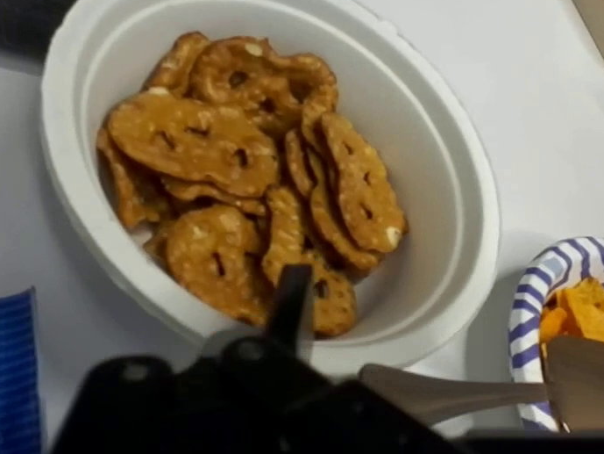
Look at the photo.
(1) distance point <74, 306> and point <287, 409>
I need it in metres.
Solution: About 0.135 metres, straight-line.
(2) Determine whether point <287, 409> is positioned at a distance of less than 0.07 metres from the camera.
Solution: No
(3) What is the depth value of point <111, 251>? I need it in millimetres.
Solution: Roughly 160 millimetres from the viewpoint.
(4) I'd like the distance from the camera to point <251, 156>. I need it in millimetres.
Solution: Somewhere near 230 millimetres.
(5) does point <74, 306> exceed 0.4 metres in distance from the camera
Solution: No
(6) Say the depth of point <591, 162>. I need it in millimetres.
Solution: Roughly 387 millimetres from the viewpoint.
